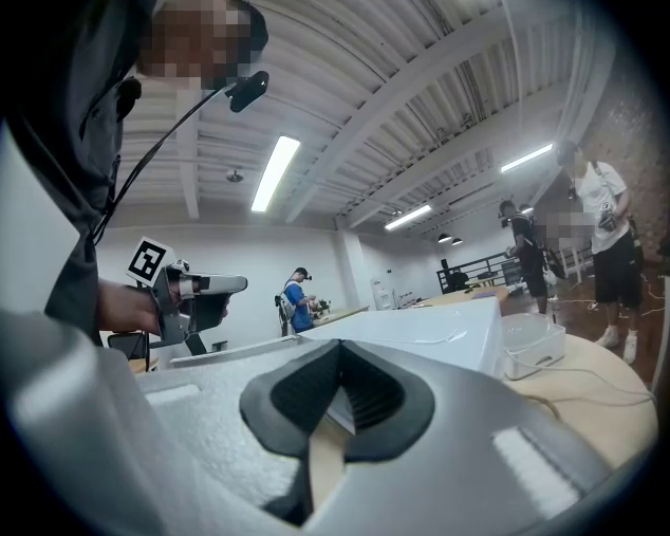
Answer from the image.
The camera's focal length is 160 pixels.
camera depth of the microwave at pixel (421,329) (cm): 27.3
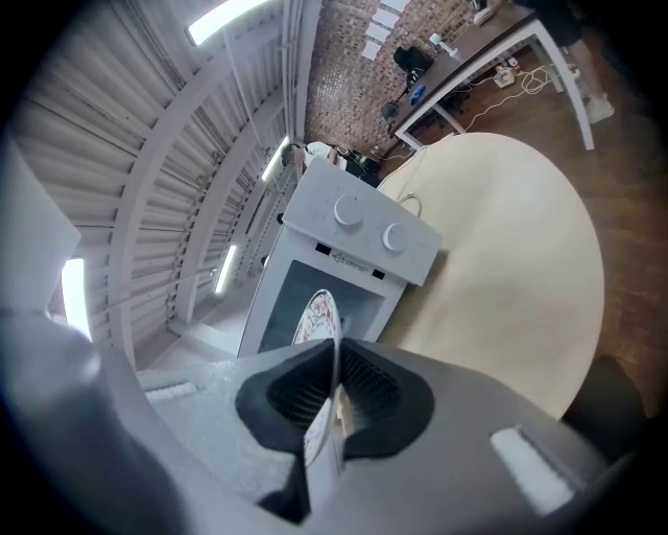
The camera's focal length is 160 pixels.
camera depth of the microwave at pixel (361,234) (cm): 20.4
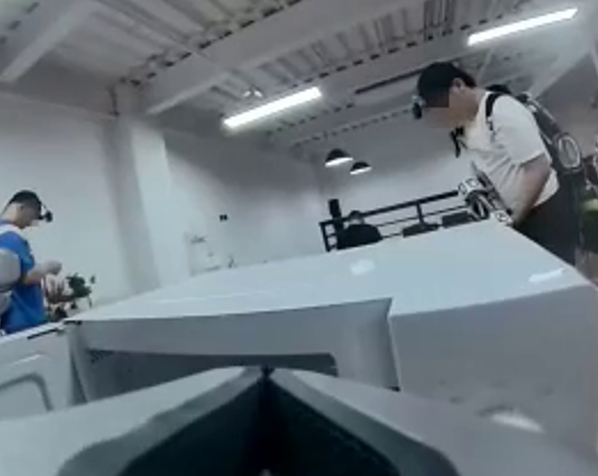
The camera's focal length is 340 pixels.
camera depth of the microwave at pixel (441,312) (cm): 14.5
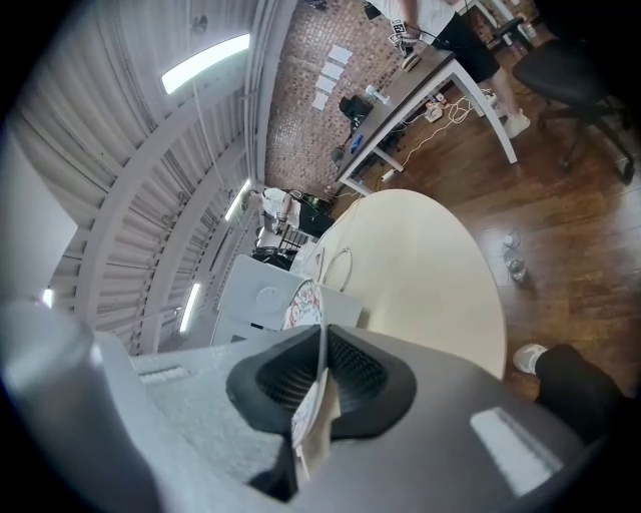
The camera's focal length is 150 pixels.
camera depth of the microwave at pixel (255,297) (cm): 21.2
